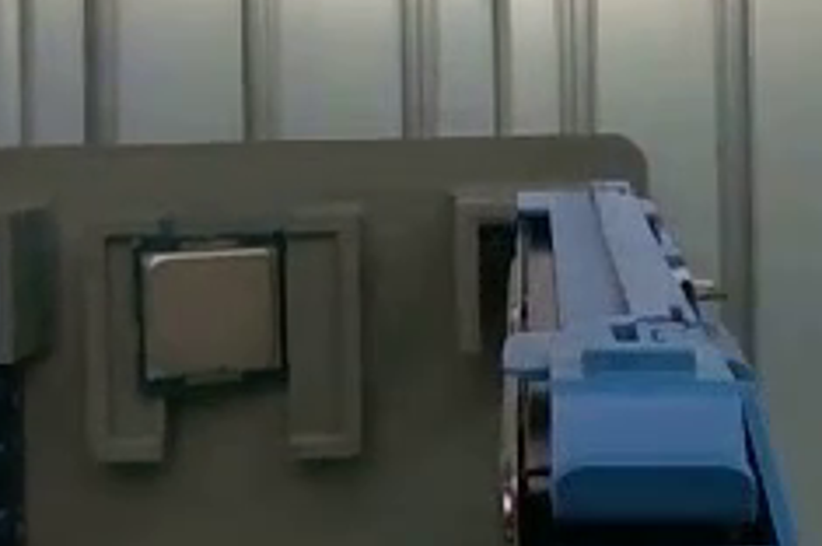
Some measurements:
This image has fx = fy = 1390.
Measured horizontally, which side edge of the photo is a longer distance from the disk: left or right? left
Flicking between left and right images of a stereo camera here, which would appear to jump less: the disk or the small square chip at x=215, y=313? the small square chip
After rotating the image a quarter turn to the left, would the small square chip at x=215, y=313 sit above or below the disk? below
Suppose a person claims the disk is farther from the lens than the small square chip at x=215, y=313. Is that person right or wrong? wrong
